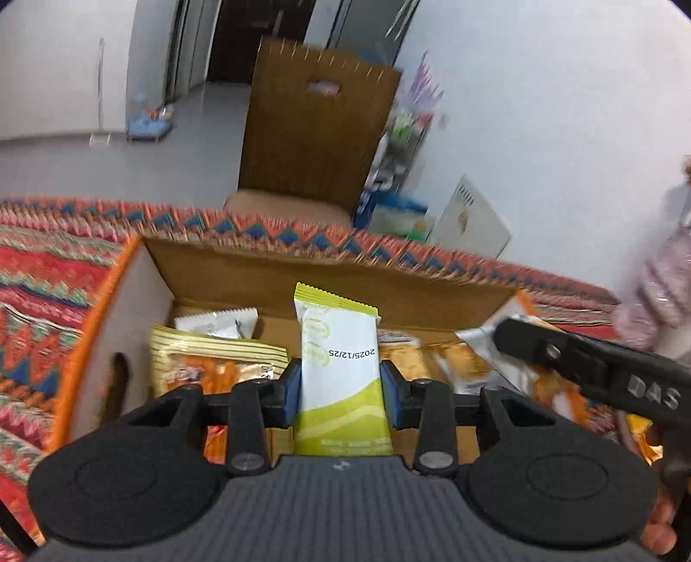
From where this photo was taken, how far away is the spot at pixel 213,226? 0.320 m.
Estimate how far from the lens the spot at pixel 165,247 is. 0.197 m.
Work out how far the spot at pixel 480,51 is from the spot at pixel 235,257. 1.555 m.
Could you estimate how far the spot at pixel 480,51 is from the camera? 1.092 m.
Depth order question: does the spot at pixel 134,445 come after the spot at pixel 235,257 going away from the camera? No.
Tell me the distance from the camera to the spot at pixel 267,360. 0.202 m.
